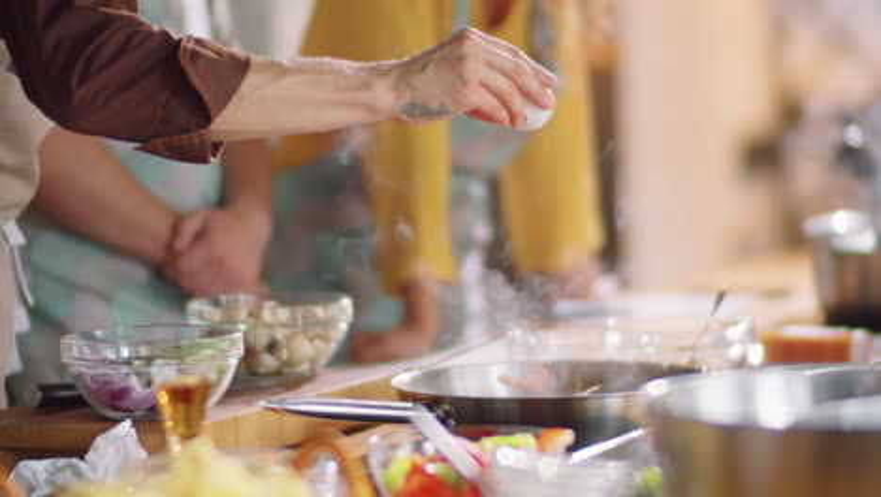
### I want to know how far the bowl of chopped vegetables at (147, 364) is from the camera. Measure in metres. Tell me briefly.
I'd say 1.55 metres.

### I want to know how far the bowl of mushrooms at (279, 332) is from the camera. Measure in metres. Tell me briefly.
I'd say 1.77 metres.

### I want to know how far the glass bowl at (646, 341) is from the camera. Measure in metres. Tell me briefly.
I'd say 1.87 metres.

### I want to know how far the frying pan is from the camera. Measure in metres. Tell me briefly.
I'd say 1.60 metres.

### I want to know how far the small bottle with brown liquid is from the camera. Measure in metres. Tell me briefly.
I'd say 1.44 metres.

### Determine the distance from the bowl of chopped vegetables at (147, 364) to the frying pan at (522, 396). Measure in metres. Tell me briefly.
Approximately 0.32 metres.

